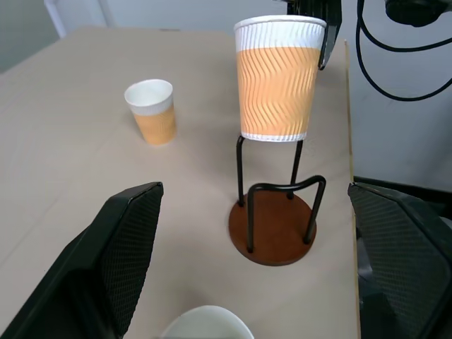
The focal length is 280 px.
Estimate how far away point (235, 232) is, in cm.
32.3
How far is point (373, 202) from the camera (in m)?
0.087
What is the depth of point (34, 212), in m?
0.375
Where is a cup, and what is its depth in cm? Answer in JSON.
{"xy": [278, 47], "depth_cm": 20.7}
